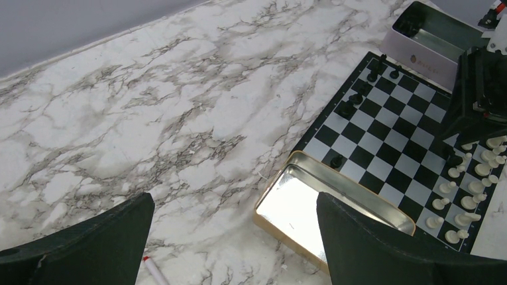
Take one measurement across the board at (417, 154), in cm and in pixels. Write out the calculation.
Real size ≈ 28.4 cm
Endpoints: (334, 96), (488, 203)
Size in pixels = √((488 − 334)² + (203 − 96)²) = 188 px
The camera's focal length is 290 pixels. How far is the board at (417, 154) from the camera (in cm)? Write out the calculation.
Distance = focal length × real size / size in pixels = 290 × 28.4 / 188 = 43.8 cm
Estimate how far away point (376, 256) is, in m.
0.083
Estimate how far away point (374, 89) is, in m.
0.509
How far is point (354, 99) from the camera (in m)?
0.478
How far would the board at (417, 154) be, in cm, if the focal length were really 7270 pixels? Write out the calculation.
Distance = focal length × real size / size in pixels = 7270 × 28.4 / 188 = 1098.2 cm
